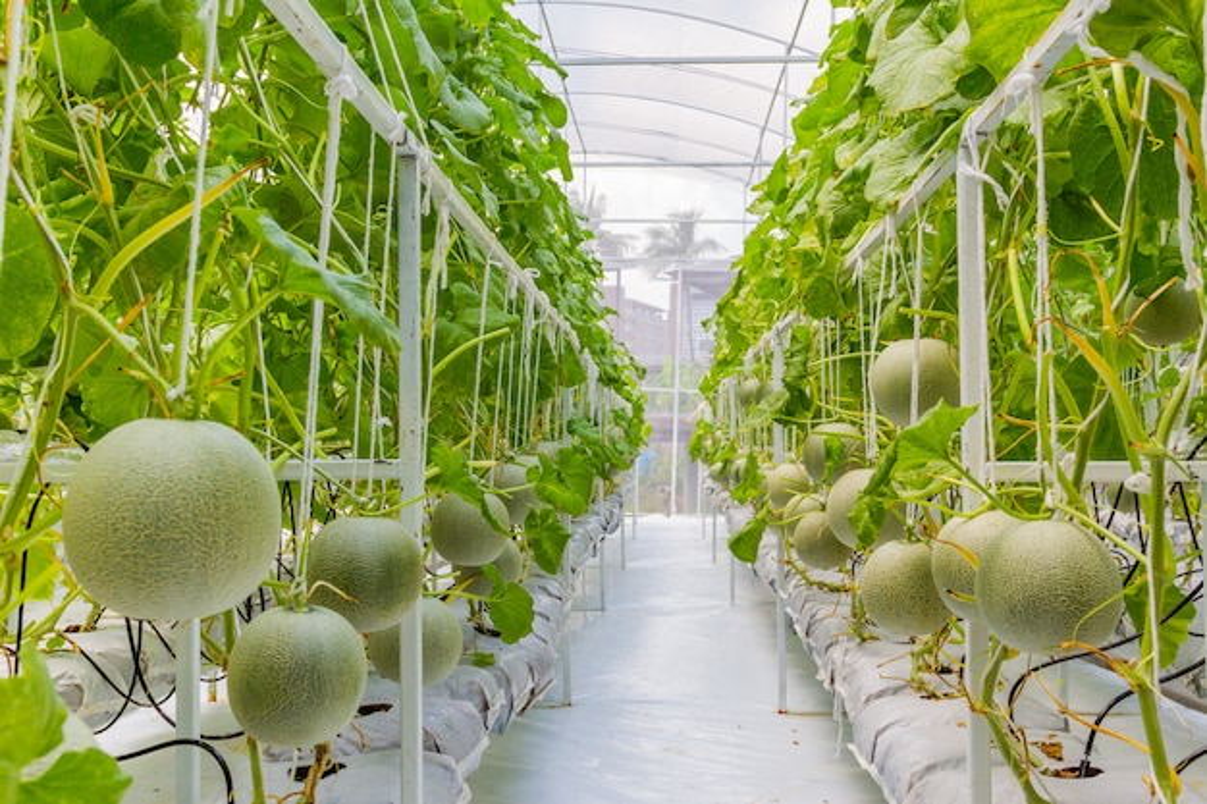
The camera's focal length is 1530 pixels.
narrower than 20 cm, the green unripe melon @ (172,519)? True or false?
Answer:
true
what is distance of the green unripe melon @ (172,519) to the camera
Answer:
approximately 108.5 cm
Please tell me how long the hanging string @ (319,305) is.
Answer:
approximately 46.5 cm
